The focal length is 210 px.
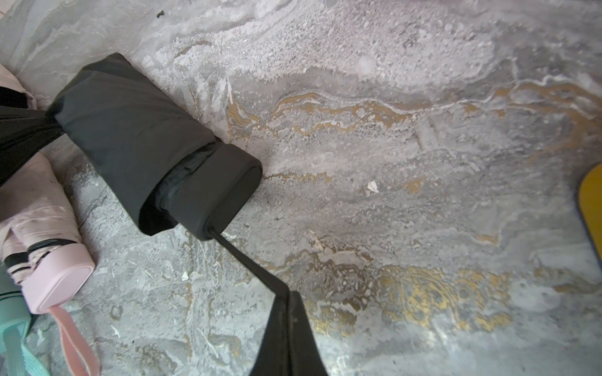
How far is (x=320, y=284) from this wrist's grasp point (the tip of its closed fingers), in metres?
0.04

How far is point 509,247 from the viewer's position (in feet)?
0.34

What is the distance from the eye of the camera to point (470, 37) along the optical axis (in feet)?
0.39

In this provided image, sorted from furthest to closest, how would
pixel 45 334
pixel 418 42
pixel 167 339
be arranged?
pixel 45 334, pixel 167 339, pixel 418 42

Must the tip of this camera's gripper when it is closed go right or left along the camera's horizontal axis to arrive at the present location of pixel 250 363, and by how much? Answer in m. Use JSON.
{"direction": "left", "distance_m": 0.026}

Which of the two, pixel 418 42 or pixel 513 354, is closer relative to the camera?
pixel 513 354

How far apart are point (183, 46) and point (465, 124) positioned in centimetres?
22.6

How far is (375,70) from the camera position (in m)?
0.14

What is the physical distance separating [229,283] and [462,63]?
7.56 inches

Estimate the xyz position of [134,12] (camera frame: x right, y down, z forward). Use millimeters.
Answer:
(-166, -173, 224)

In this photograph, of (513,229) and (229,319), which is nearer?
(513,229)

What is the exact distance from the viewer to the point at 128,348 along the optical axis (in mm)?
167

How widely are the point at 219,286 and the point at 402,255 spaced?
120 mm

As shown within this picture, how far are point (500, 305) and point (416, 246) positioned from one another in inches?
1.64

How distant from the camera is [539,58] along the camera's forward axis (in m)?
0.11

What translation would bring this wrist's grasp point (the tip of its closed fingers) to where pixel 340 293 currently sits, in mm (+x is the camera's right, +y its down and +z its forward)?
(29, 9, 29)

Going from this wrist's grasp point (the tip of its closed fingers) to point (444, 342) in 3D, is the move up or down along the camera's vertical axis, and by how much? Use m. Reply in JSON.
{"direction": "down", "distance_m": 0.023}

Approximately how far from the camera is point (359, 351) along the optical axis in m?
0.12

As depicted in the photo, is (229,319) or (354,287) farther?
(229,319)

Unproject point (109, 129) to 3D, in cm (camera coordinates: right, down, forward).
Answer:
(-13.0, -3.8, 15.1)

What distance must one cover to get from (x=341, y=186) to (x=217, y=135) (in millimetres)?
104

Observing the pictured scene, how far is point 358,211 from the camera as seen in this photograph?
127mm

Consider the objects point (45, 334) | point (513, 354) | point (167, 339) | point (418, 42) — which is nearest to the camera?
point (513, 354)

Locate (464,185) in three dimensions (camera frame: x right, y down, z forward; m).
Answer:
(0.093, 0.000, 0.112)

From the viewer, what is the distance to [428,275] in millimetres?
111

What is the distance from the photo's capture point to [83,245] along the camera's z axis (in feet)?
0.62

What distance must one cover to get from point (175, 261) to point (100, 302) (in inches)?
3.47
